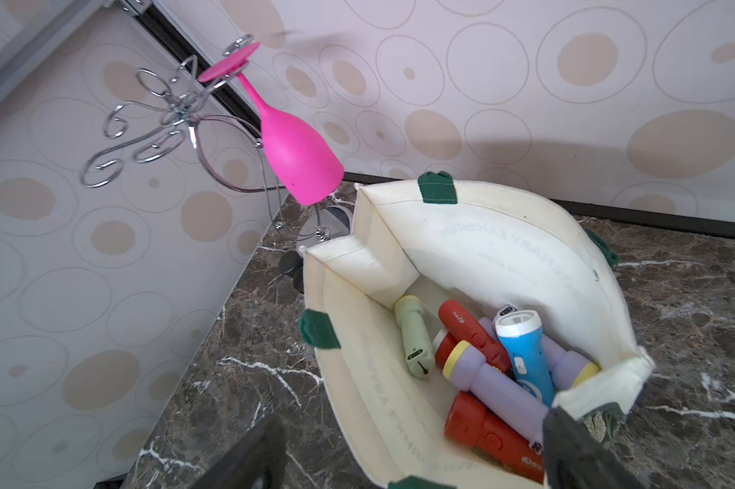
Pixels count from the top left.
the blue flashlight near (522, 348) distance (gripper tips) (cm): 25
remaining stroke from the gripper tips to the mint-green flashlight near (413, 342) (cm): 25
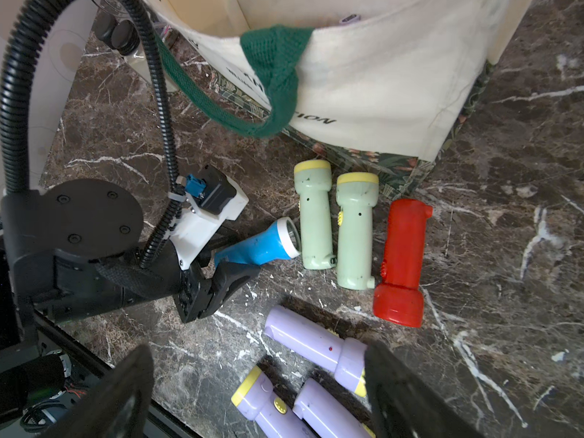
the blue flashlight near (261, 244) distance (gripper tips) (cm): 21
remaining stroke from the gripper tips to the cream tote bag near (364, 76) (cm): 9
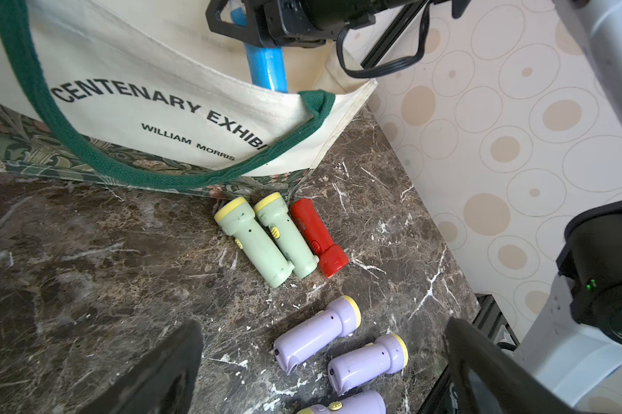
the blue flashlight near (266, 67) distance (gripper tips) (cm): 21
